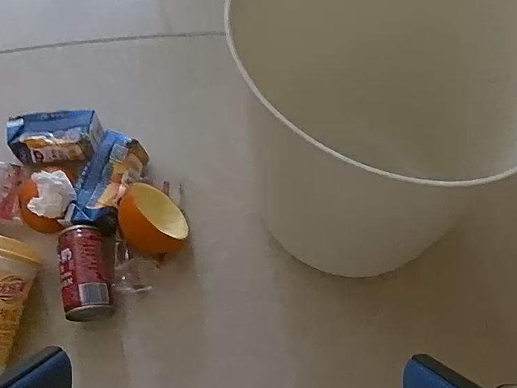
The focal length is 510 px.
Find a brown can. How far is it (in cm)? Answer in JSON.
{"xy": [84, 272], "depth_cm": 49.1}
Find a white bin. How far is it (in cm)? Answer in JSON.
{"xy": [385, 49], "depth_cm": 43.8}
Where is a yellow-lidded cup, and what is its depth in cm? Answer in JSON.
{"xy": [0, 272], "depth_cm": 46.5}
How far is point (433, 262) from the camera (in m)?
0.504
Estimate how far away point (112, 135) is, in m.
0.536
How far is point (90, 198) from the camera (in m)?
0.528
